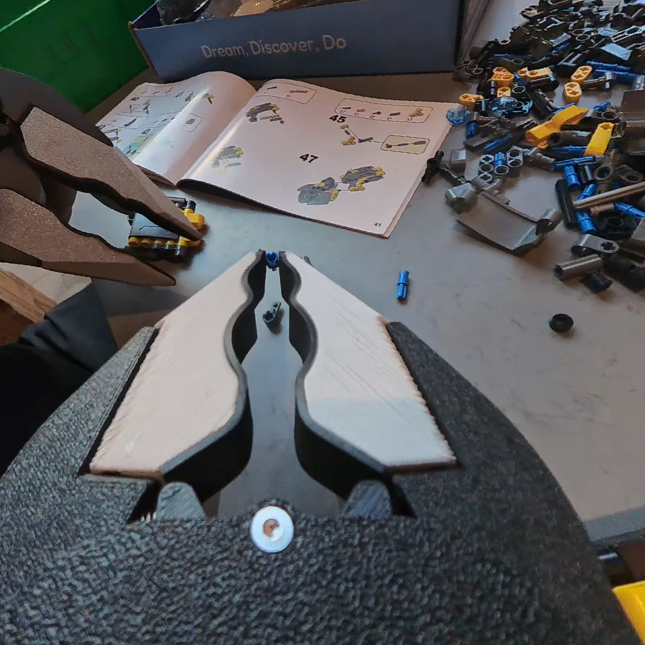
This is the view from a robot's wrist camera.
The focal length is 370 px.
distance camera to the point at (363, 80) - 11.9 inches
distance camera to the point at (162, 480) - 2.4 inches
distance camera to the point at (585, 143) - 8.5 inches
